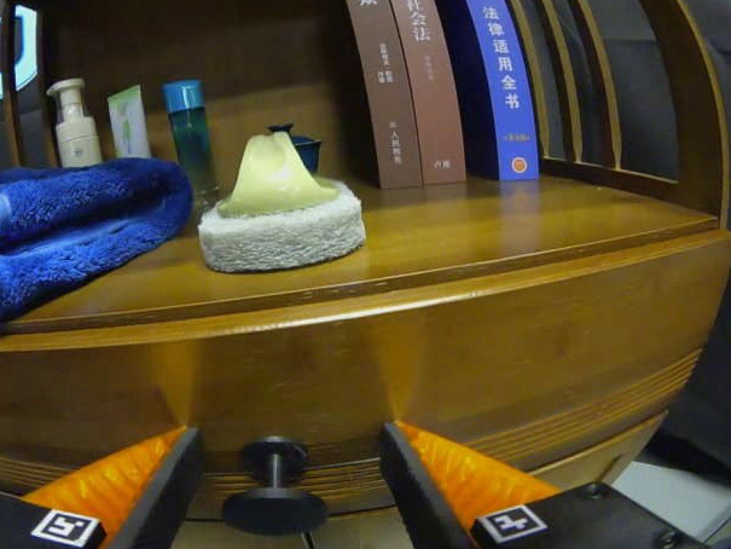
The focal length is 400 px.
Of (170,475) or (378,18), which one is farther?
(378,18)

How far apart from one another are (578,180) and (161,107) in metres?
0.451

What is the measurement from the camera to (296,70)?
40.3cm

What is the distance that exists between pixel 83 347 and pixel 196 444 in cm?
5.5

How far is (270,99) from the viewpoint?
411mm

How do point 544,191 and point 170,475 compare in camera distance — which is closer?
point 170,475

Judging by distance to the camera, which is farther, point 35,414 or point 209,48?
point 209,48

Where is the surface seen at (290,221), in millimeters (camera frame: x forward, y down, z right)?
(152, -24, -29)

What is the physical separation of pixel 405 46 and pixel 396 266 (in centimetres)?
23.9

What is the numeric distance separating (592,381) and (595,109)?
9.33 inches

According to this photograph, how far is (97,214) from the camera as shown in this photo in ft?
0.583

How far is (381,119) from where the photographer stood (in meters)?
0.290

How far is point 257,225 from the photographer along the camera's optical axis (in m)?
0.151

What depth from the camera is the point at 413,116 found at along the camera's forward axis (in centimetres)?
29.2

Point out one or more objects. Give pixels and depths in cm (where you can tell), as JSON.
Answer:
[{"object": "drawer knob", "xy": [273, 481]}, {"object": "folded blue towel", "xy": [41, 235], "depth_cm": 14.3}, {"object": "countertop", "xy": [537, 229], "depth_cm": 17.3}]

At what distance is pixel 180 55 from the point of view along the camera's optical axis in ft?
1.201

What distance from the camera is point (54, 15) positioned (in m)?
0.286

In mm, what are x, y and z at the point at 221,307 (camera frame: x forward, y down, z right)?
(127, 13, -48)
